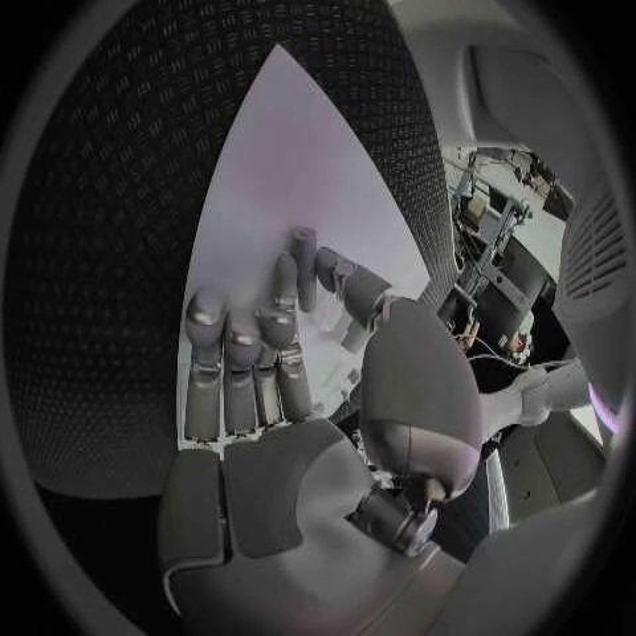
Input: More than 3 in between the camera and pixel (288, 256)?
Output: yes
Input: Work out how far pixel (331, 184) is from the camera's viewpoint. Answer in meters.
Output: Its depth is about 0.103 m.
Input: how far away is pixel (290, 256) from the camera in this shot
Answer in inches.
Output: The depth is 4.6 in.
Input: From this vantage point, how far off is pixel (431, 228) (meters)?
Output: Pixel (431, 228) sits about 0.213 m away.
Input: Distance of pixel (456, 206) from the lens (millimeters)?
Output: 821 mm.
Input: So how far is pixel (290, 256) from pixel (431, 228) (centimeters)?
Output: About 22.1 cm apart.
